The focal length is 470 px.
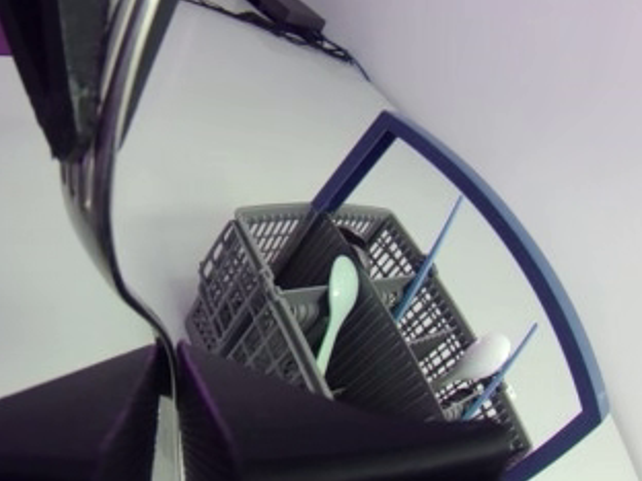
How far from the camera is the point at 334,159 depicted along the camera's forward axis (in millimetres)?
664

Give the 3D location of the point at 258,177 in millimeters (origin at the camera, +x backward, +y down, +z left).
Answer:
(-537, -73, 72)

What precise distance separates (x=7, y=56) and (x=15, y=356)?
0.438m

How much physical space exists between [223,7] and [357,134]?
486 millimetres

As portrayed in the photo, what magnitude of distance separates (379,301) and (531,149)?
1.972ft

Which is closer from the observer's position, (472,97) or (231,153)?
(231,153)

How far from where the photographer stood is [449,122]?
2.899 ft

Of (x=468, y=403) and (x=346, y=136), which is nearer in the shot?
(x=468, y=403)

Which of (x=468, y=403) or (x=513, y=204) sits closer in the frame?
(x=468, y=403)

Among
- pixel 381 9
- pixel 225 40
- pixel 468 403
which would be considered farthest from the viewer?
pixel 381 9

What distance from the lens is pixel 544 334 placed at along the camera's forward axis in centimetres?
64.5

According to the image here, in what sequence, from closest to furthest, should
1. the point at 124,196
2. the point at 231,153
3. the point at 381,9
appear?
the point at 124,196, the point at 231,153, the point at 381,9

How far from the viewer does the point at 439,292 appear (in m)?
0.344

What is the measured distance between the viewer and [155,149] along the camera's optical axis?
0.480 metres

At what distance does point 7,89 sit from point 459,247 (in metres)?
0.637

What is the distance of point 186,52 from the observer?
0.698 m

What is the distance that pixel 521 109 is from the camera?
76.2 centimetres

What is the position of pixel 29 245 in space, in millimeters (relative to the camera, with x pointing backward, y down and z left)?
(-317, 5, 226)

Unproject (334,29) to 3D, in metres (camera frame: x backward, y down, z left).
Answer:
(-1.098, -0.521, -0.060)

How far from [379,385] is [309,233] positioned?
4.63 inches

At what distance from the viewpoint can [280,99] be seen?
2.373ft

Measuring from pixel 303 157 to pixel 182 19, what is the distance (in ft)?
1.409

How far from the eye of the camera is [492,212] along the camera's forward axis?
226mm
